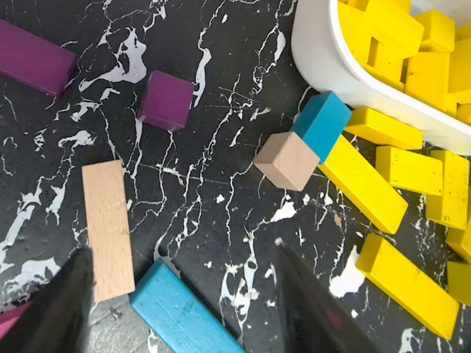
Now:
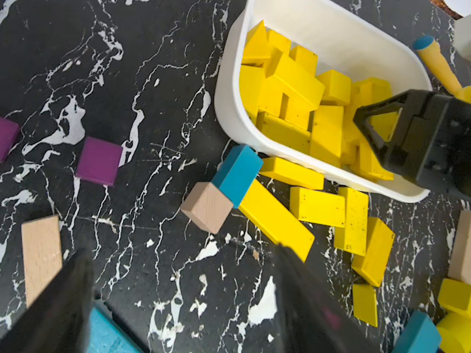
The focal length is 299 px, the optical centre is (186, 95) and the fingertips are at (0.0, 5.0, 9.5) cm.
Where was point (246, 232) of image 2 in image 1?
[327, 195]
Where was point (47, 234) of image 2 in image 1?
[110, 179]
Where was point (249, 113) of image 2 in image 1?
[348, 46]
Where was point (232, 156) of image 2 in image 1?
[313, 105]
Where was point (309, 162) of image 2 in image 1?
[419, 111]
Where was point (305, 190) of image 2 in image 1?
[397, 150]
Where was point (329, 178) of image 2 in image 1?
[426, 137]
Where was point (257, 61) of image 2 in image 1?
out of view
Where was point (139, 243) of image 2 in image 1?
[208, 198]
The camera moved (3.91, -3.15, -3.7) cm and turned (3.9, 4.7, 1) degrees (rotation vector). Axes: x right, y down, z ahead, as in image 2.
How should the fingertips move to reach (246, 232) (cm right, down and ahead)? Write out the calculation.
Same point in image 1: (327, 195)
Lens distortion: small
Without the rotation = (327, 195) rotated by (-3.9, -4.7, -1) degrees = (303, 212)
Parallax in x = 303 - 246 = 57 px
Pixels from centre = 303 - 186 = 117 px
Depth = (focal length * move right - pixels from centre * move ahead) / parallax = (299 * 3.91 - 117 * (-3.7)) / 57 = (1169.09 - (-432.9)) / 57 = 1601.99 / 57 = 28.1 cm
Right of the camera: about 5.7 cm
Down from the camera: about 12.1 cm
From the fingertips = (right, down, depth) - fingertips = (5.7, 12.1, 28.1) - (0.0, 5.0, 9.5) = (5.7, 7.1, 18.6) cm
Would the fingertips close on that exact spot? no
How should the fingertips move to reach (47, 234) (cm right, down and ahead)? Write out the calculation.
Same point in image 1: (110, 179)
Lens distortion: small
Without the rotation = (110, 179) rotated by (-3.9, -4.7, -1) degrees = (83, 205)
Parallax in x = 83 - 47 = 36 px
Pixels from centre = 83 - 186 = -103 px
Depth = (focal length * move right - pixels from centre * move ahead) / parallax = (299 * 3.91 - (-103) * (-3.7)) / 36 = (1169.09 - 381.1) / 36 = 787.99 / 36 = 21.9 cm
Right of the camera: about -10.2 cm
Down from the camera: about 9.5 cm
From the fingertips = (right, down, depth) - fingertips = (-10.2, 9.5, 21.9) - (0.0, 5.0, 9.5) = (-10.2, 4.5, 12.4) cm
Would the fingertips close on that exact spot? no
